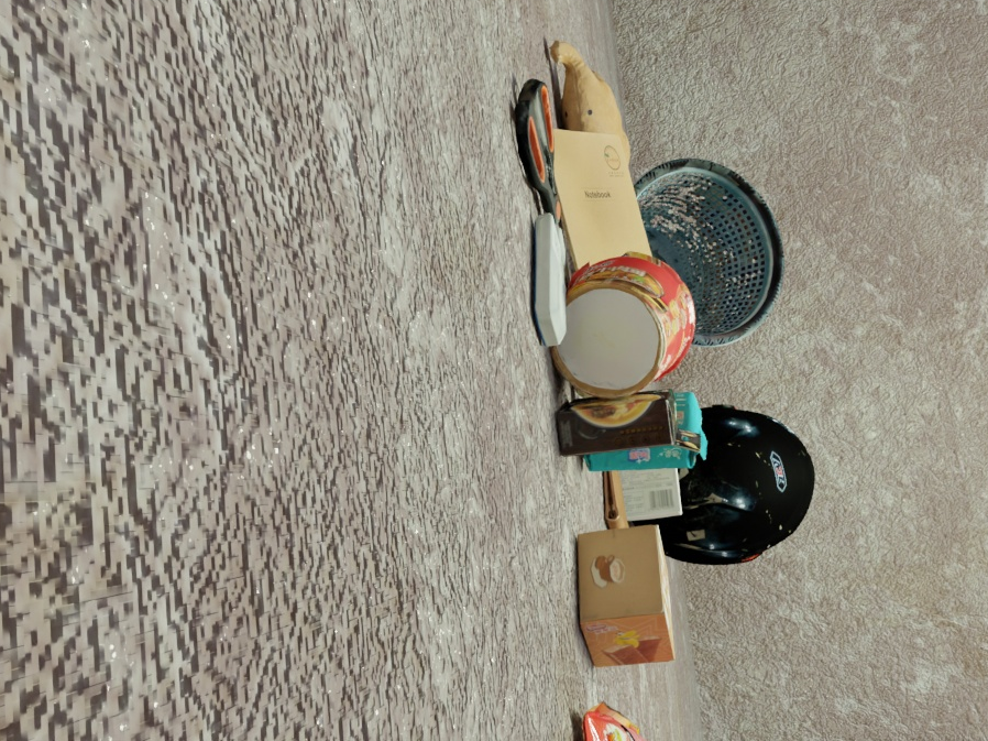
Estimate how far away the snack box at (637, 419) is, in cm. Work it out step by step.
Endpoints: (554, 417), (699, 412)
Physical span ≈ 13.7 cm
Span in the image = √((699 − 554)² + (417 − 412)²) = 145 px
Focal length ≈ 1010 px
Distance = focal length × physical span / span in the image = 1010 × 13.7 / 145 = 95.4 cm
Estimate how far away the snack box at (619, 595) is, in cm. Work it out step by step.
Endpoints: (625, 528), (625, 665)
Physical span ≈ 12.7 cm
Span in the image = 665 − 528 = 137 px
Distance = focal length × physical span / span in the image = 1010 × 12.7 / 137 = 93.6 cm
